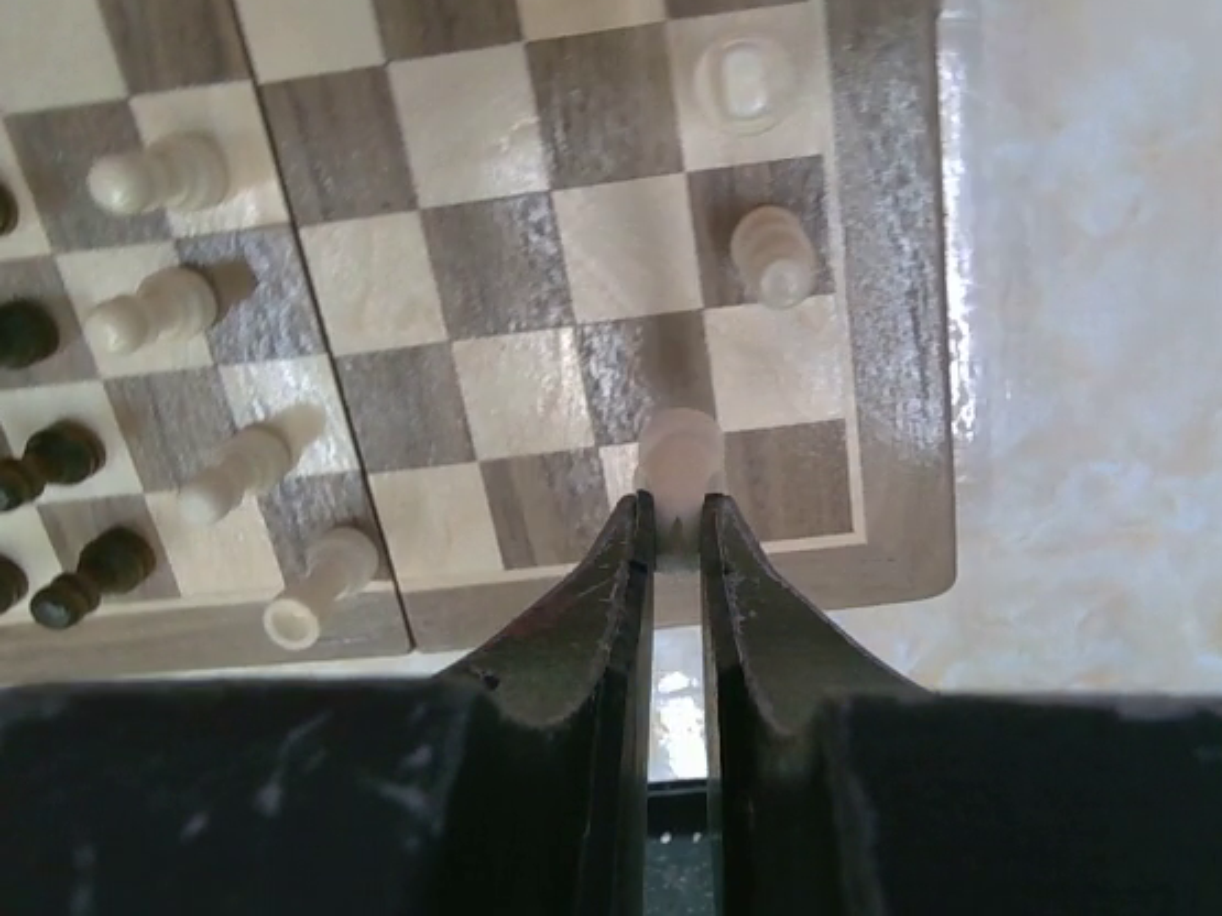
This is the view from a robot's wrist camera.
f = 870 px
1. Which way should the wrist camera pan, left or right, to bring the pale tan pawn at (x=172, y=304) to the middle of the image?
Left.
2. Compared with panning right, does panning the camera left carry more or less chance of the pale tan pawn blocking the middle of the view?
More.
